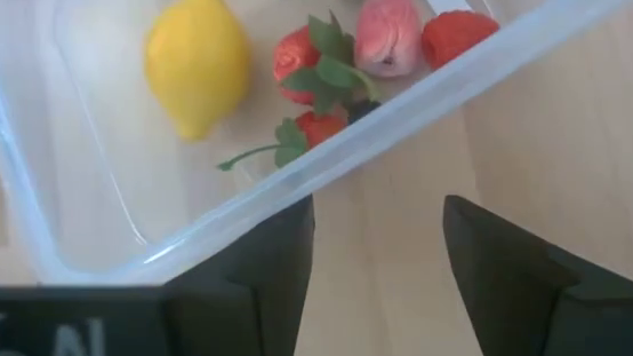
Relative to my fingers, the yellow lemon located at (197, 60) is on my left.
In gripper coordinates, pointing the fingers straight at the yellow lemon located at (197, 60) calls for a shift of 6.6cm to the left and 4.2cm up.
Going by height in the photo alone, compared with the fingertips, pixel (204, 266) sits lower.
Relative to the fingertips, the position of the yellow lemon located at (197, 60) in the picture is higher.
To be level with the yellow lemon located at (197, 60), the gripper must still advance 4.3cm.
